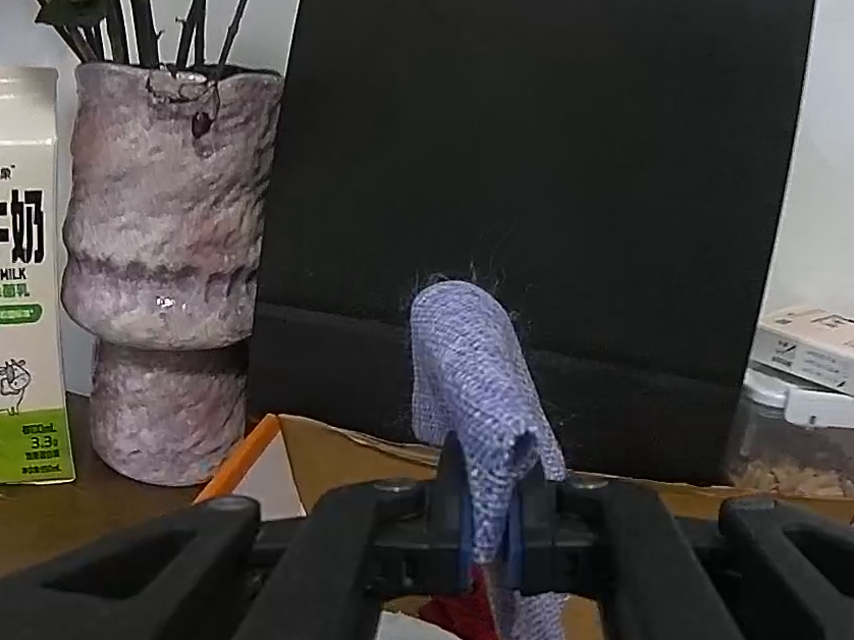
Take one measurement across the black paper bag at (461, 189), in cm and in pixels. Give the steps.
Physical size: about 24.7 cm
Edge pixels: (274, 159), (772, 240)
Size in the image = sqrt((772 - 274)^2 + (240 - 159)^2) = 505 px
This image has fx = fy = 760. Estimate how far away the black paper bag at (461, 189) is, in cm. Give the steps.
Distance = focal length * physical size / size in the image = 760 * 24.7 / 505 = 37.2 cm
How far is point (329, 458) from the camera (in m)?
0.38
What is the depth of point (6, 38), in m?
0.47
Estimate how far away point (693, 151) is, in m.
0.35
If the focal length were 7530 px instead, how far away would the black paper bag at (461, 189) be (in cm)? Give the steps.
Distance = focal length * physical size / size in the image = 7530 * 24.7 / 505 = 368.3 cm
